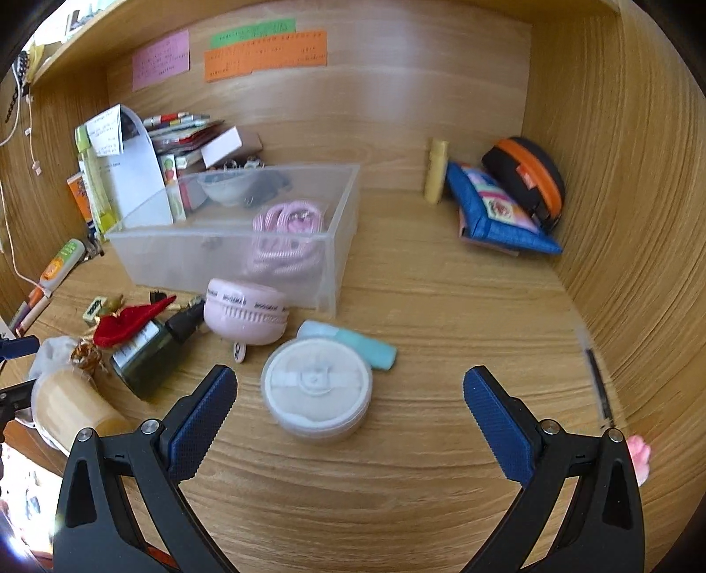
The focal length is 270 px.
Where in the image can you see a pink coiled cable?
[287,243]

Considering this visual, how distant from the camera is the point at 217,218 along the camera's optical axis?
354 millimetres

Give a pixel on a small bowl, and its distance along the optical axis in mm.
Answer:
[222, 185], 324 mm

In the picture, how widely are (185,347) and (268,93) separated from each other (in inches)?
15.20

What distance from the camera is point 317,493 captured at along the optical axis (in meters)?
0.12

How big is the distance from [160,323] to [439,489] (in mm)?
216

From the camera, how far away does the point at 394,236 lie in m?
0.32

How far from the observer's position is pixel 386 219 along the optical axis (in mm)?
351

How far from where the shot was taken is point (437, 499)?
0.389 ft

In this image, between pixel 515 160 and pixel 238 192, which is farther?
pixel 238 192

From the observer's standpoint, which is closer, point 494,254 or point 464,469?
point 464,469

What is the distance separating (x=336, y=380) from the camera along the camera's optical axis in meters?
0.15

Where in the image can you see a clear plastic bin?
[230, 251]

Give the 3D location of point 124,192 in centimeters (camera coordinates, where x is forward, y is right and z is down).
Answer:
(32.0, -37.6, -17.0)

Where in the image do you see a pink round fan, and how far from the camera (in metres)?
[245,315], 0.160 metres

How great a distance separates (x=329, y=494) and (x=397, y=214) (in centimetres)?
33.7

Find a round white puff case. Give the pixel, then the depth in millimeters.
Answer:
(316,388), 147 millimeters

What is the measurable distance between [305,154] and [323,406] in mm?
394

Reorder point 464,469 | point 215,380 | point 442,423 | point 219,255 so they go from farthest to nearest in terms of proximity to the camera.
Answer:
point 219,255, point 442,423, point 464,469, point 215,380

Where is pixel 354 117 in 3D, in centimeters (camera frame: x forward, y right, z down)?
(35.7, 1.1, -27.1)

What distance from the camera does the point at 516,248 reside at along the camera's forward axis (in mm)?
295

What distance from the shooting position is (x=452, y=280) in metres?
0.26
